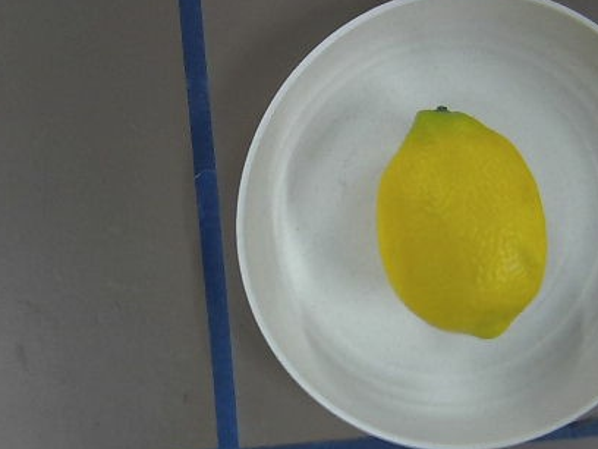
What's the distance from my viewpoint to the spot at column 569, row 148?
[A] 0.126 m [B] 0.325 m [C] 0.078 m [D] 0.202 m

[B]

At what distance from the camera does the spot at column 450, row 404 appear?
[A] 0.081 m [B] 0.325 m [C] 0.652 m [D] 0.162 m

[B]

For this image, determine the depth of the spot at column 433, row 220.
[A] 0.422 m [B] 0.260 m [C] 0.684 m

[B]

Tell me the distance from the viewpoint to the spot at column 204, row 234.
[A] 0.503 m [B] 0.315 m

[B]

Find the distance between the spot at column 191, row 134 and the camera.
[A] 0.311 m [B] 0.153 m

[A]

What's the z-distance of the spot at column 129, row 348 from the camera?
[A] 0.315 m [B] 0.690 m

[A]

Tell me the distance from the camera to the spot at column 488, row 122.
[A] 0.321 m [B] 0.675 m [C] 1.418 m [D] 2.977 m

[A]

